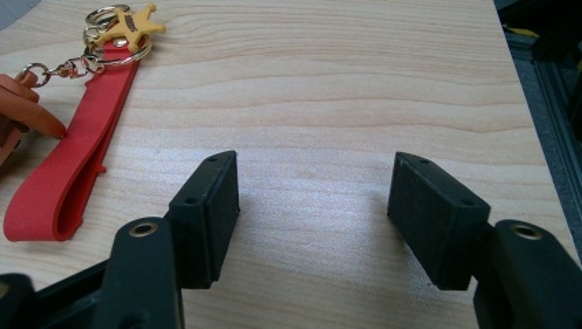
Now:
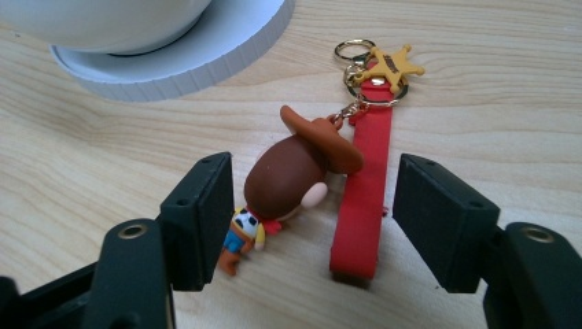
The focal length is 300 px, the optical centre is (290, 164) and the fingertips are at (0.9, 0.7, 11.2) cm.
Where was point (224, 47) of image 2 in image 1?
out of view
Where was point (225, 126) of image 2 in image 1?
out of view
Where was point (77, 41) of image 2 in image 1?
out of view
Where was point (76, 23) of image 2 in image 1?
out of view
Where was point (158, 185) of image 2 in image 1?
out of view
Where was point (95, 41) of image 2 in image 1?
out of view
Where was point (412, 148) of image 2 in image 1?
[149, 105]
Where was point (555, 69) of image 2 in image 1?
[296, 22]
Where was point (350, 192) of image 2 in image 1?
[54, 155]
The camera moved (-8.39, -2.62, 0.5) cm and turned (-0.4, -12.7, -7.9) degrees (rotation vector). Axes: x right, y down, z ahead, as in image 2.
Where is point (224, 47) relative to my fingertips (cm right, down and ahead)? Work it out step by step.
Same point in image 1: out of view, so can't triangulate
Depth ~ 16.7 cm
Right of the camera = (x - centre x) * depth / focal length = (224 - 290) * 16.7 / 300 = -3.7 cm
Down from the camera = (y - centre y) * depth / focal length = (47 - 164) * 16.7 / 300 = -6.5 cm
From the fingertips = (right, down, depth) - fingertips = (-3.7, -6.5, 16.7) - (0.9, 0.7, 11.2) = (-4.6, -7.2, 5.5) cm
Would the fingertips close on that exact spot? no
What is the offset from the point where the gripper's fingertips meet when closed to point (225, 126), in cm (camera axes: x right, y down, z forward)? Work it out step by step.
Same point in image 1: out of view, so can't triangulate
Depth ~ 15.7 cm
Right of the camera = (x - centre x) * depth / focal length = (225 - 290) * 15.7 / 300 = -3.4 cm
Down from the camera = (y - centre y) * depth / focal length = (126 - 164) * 15.7 / 300 = -2.0 cm
From the fingertips = (right, down, depth) - fingertips = (-3.4, -2.0, 15.7) - (0.9, 0.7, 11.2) = (-4.3, -2.7, 4.5) cm
Would the fingertips close on that exact spot? no
